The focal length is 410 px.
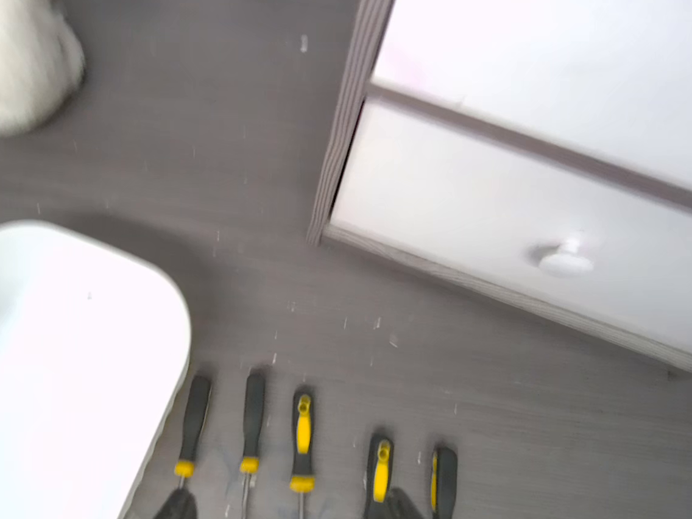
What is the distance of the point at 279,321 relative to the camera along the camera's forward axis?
31.1 centimetres

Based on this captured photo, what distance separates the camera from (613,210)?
0.223 metres

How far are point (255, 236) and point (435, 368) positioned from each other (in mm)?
171

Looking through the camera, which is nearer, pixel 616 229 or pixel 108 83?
pixel 616 229

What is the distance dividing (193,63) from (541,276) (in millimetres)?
349

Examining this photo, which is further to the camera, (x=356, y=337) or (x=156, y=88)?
(x=156, y=88)

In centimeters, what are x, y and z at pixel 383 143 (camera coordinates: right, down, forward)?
(1.8, -5.7, 22.3)

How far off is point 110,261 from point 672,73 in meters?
0.278

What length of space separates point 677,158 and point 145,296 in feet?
0.918

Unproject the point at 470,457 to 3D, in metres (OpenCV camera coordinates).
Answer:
(0.086, 0.132, 0.300)

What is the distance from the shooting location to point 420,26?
0.163 meters

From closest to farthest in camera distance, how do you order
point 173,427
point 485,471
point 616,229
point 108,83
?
point 616,229 → point 173,427 → point 485,471 → point 108,83

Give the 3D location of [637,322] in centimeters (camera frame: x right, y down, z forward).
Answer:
(20.4, 4.3, 31.9)

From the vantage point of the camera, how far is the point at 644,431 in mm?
328

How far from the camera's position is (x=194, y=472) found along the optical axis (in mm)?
265

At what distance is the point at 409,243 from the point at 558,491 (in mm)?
191

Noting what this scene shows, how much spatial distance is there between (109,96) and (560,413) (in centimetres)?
45.1

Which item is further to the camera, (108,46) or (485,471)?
(108,46)

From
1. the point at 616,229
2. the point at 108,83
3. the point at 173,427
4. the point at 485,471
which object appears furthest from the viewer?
the point at 108,83

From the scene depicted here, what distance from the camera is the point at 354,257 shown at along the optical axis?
33.9cm

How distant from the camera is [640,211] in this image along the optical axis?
0.219m

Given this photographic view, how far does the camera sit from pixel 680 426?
0.334 m

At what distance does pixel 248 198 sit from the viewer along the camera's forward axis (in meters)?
0.343
